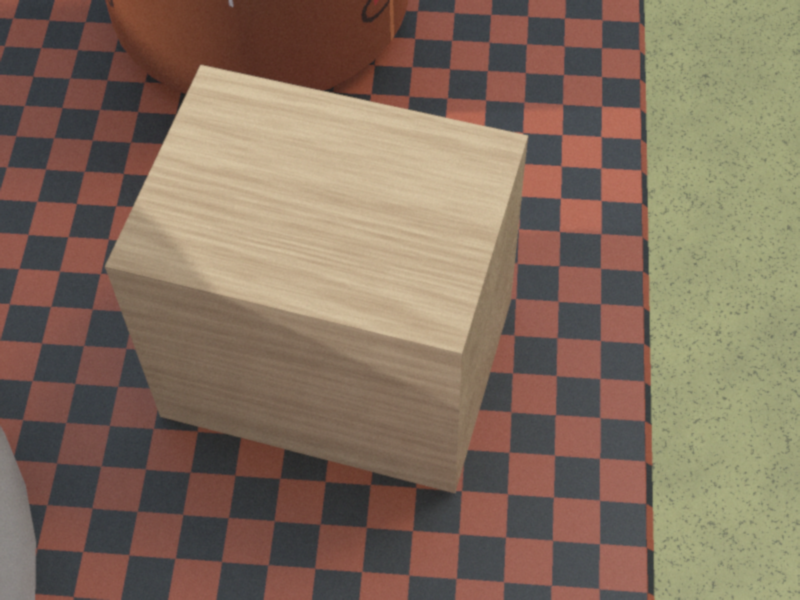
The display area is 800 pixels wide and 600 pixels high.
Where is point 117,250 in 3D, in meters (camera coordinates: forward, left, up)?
(0.266, 0.055, 0.010)

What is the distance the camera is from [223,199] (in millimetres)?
272

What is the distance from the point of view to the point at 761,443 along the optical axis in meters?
1.23

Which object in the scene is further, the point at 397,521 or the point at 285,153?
the point at 397,521

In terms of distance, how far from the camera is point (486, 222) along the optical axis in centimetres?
26.8

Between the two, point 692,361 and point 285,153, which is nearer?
point 285,153

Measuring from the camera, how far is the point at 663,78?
145.8 cm

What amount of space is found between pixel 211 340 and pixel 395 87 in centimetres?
12.0

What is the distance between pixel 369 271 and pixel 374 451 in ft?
0.18

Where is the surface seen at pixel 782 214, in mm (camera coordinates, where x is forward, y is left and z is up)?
(1364, -383, 86)

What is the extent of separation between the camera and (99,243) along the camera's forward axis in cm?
34.5

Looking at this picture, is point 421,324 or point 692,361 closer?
point 421,324

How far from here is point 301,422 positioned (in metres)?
0.30

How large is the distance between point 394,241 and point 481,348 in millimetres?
36

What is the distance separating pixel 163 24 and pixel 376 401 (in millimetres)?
121

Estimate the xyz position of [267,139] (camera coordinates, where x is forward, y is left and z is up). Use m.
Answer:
(0.280, 0.027, 0.033)

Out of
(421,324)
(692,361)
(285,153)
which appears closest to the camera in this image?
(421,324)

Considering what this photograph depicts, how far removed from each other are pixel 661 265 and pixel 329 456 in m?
1.06

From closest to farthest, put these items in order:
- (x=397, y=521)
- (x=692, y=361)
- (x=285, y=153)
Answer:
(x=285, y=153)
(x=397, y=521)
(x=692, y=361)

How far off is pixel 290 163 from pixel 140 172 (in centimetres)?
9.3

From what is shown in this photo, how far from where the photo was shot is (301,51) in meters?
0.35

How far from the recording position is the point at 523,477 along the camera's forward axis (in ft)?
1.02

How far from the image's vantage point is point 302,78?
1.165 feet
